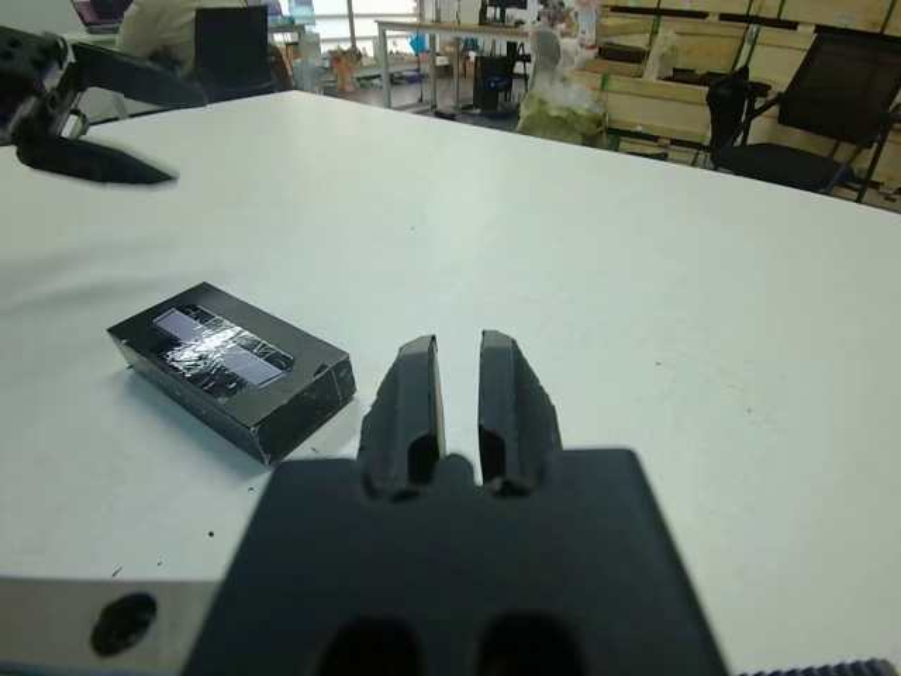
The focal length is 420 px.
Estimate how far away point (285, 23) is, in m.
3.149
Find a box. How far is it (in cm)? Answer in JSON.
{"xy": [255, 376], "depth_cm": 18.9}
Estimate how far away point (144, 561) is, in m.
0.145
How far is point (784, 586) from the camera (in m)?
0.145
